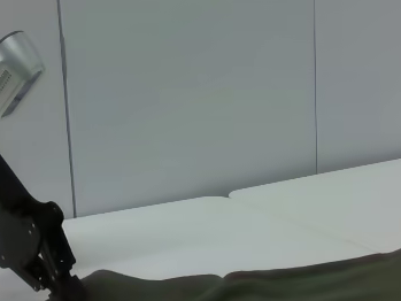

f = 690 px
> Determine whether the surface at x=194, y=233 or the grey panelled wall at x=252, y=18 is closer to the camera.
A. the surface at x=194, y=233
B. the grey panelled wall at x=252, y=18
A.
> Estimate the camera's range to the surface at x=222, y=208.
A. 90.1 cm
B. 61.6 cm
A.
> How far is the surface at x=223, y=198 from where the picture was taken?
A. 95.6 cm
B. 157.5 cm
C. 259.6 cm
A.
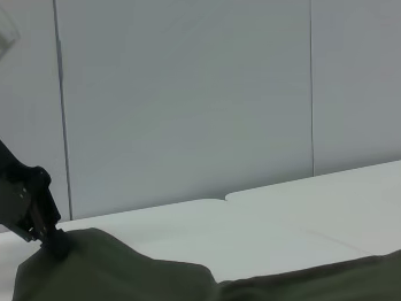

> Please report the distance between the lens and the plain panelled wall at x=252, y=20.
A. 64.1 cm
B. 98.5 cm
B.
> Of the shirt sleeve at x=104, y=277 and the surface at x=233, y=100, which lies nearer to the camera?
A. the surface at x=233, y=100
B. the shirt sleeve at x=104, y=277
B.
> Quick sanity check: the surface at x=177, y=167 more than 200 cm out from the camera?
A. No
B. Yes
A.
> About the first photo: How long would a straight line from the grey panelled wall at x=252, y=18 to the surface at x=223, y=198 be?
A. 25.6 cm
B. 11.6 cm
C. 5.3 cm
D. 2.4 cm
A.
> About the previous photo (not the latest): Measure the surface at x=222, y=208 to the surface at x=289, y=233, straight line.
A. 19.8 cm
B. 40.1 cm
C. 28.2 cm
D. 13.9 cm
D.
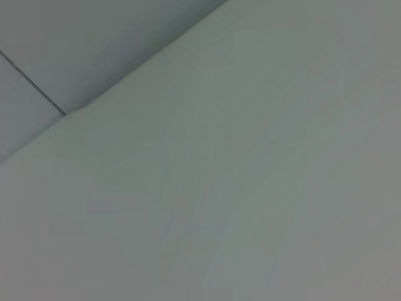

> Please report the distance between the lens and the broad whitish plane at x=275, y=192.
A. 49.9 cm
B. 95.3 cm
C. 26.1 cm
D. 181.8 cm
A.
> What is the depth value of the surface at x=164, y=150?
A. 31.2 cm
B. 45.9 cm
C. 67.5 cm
C.
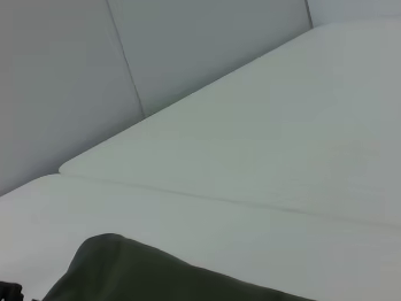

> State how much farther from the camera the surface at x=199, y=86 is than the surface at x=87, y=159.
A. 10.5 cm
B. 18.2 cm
B.
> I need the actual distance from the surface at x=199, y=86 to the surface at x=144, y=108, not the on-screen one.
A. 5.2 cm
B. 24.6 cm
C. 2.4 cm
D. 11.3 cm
D.
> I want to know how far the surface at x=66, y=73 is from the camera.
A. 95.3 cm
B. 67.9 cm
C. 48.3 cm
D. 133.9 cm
A.
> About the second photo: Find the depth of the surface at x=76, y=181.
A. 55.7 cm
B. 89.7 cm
B.
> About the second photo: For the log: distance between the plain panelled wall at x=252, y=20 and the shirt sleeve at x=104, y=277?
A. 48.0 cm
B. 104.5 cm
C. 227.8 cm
A.
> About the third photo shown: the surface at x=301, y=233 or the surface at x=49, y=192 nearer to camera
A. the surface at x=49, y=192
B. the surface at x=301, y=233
B.
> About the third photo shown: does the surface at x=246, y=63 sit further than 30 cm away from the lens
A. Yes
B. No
A.
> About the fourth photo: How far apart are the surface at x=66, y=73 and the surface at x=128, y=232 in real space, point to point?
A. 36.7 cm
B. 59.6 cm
A.
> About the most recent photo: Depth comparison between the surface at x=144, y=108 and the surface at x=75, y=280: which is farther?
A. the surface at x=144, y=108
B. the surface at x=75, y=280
A.
